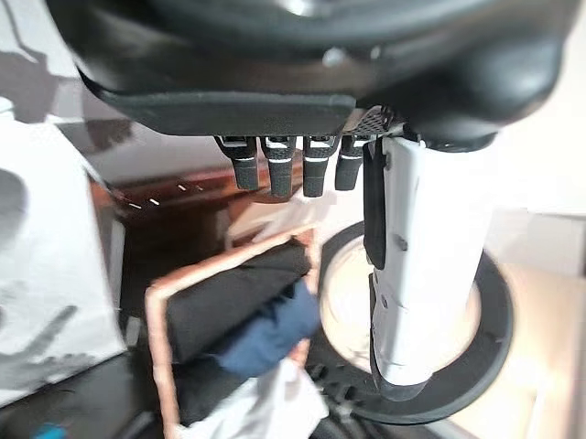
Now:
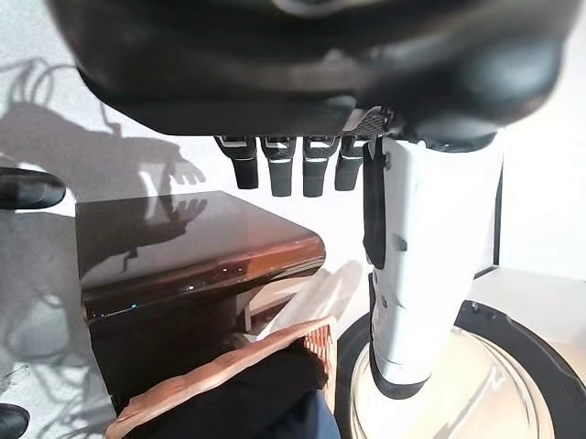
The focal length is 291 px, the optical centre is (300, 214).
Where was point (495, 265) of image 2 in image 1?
hidden
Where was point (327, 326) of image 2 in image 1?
[311, 229]
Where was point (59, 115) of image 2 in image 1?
out of view
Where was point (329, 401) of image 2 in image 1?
[311, 287]
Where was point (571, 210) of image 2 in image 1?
[515, 145]
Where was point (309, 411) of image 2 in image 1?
[298, 291]
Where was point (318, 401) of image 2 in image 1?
[304, 285]
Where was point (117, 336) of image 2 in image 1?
[143, 228]
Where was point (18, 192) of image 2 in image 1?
out of view
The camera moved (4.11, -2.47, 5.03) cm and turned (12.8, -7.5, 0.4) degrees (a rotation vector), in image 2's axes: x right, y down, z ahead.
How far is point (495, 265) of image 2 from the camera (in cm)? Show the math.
Same point in image 1: hidden, so can't triangulate
Estimated depth ≈ 164.3 cm
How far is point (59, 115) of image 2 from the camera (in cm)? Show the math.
Same point in image 1: out of view, so can't triangulate
Estimated depth ≈ 48.1 cm
